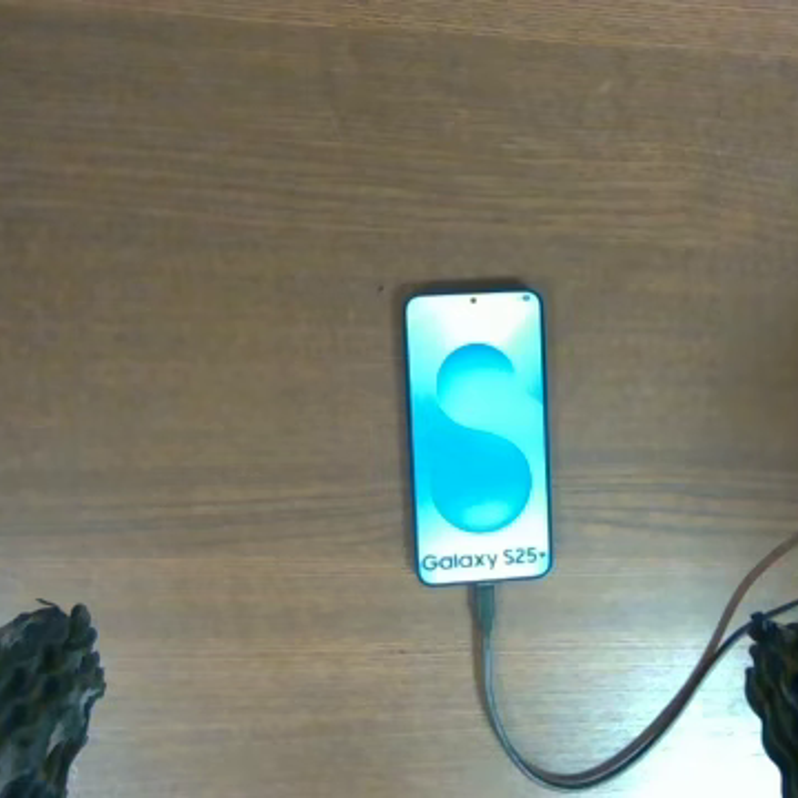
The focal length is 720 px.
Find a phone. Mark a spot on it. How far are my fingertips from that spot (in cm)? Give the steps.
Where the fingertips would meet: pixel (430, 655), depth ~ 9.5 cm
Phone: pixel (477, 428), depth ~ 38.9 cm
Ahead = object depth - fingertip depth = 38.9 - 9.5 = 29.4 cm
Right of the fingertips ~ 2.2 cm
Down from the fingertips ~ -1.8 cm
Straight-line distance = sqrt(ahead**2 + right**2 + down**2) = sqrt(29.4**2 + 2.2**2 + (-1.8)**2) = 29.5 cm
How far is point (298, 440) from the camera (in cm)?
38.7
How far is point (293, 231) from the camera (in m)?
0.380
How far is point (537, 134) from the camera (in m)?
0.392
